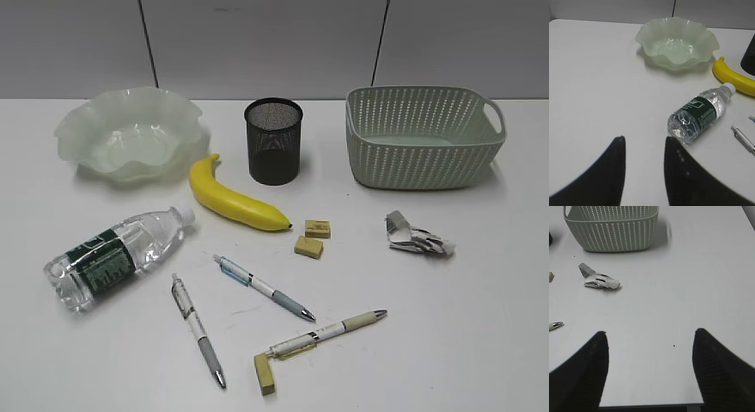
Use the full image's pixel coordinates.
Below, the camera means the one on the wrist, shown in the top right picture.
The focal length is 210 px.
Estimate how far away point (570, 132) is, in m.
0.41
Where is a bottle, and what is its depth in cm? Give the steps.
Position in the image: (699, 113)
Edges: (692, 99), (712, 122)
Size in pixels = sqrt((712 - 692)^2 + (122 - 99)^2) = 30 px
Real size: about 5.7 cm
Depth = focal length * real size / size in pixels = 210 * 5.7 / 30 = 39.9 cm
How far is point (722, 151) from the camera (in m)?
0.39
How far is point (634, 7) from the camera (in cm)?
66.0
